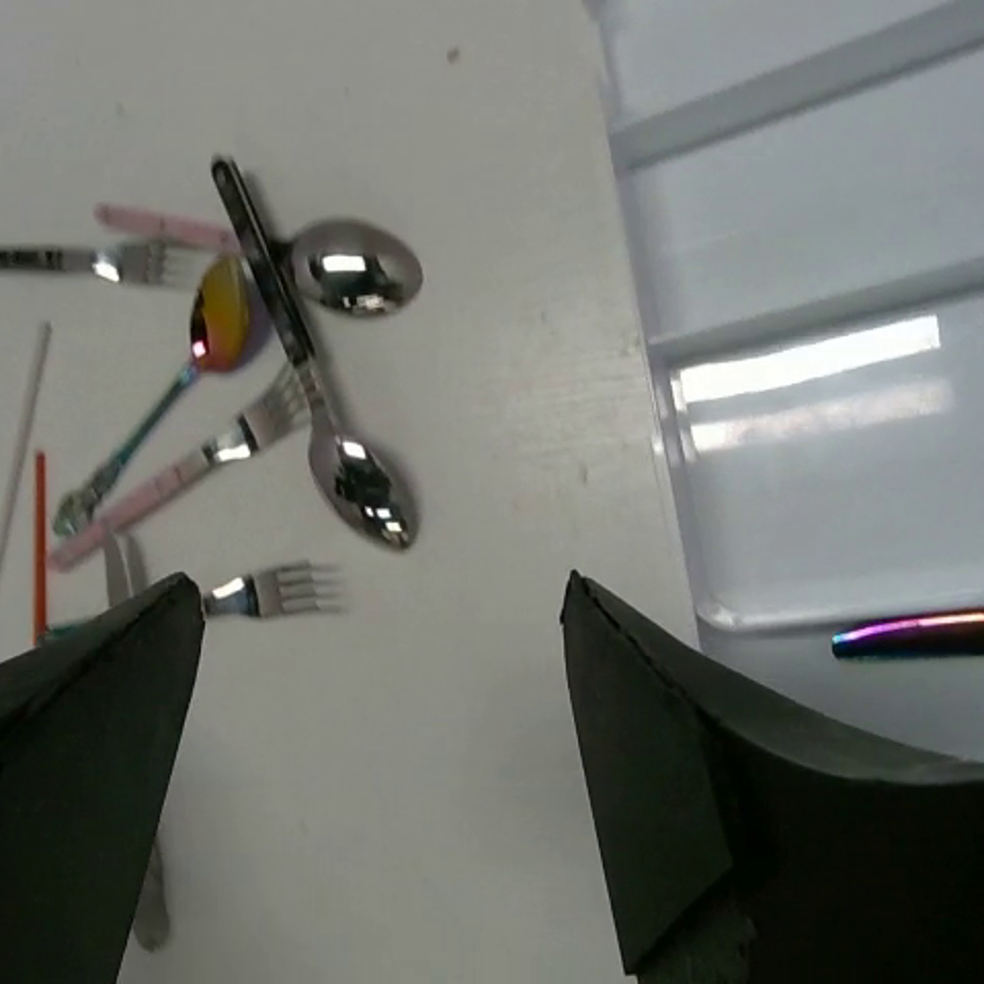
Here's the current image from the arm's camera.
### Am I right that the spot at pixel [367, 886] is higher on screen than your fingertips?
no

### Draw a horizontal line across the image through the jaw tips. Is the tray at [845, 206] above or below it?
above

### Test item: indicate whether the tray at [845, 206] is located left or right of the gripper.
right

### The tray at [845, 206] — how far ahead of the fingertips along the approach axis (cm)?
17.9

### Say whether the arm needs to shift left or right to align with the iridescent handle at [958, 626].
right

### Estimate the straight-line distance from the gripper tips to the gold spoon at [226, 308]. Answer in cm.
27.4

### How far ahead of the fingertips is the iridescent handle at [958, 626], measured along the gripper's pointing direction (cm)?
5.4

